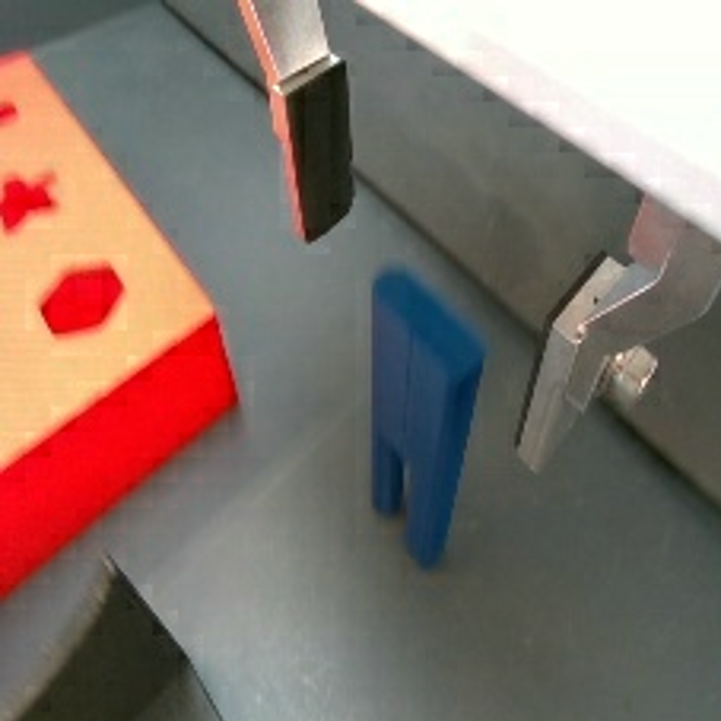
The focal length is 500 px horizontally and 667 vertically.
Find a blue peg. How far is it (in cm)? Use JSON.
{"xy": [427, 363], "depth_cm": 14.5}
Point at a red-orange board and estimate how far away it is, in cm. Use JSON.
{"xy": [115, 360], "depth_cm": 20.1}
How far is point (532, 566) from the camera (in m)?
0.222
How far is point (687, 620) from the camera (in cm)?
21.3
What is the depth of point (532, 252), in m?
0.275
